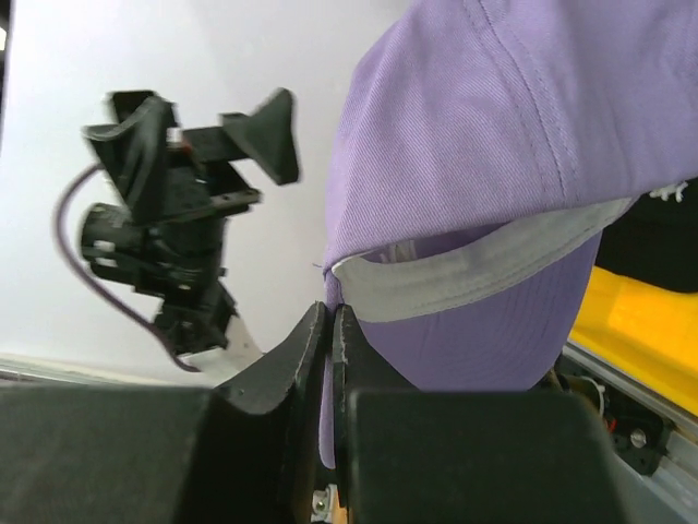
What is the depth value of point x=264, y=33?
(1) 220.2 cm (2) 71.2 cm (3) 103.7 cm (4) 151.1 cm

2

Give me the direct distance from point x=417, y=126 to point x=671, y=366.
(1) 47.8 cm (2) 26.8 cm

1

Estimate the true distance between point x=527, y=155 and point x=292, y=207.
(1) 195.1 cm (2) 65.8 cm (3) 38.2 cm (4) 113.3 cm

2

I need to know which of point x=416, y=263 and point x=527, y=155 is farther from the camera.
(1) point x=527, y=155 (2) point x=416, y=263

2

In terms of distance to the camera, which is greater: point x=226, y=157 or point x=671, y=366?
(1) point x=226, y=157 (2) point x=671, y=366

2

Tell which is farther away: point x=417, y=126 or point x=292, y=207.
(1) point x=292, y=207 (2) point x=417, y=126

1

